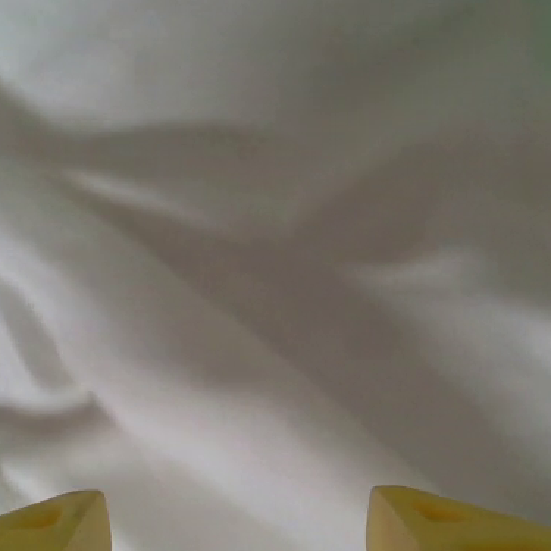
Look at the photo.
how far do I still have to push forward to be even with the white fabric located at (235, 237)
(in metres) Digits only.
0.068
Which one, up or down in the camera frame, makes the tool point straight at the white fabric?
up
